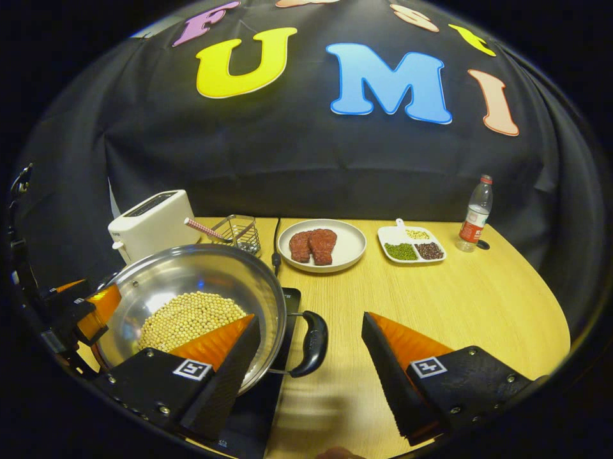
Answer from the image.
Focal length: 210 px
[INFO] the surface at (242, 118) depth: 19.5 in
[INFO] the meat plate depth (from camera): 19.3 in
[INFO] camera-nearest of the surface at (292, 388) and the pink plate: not found
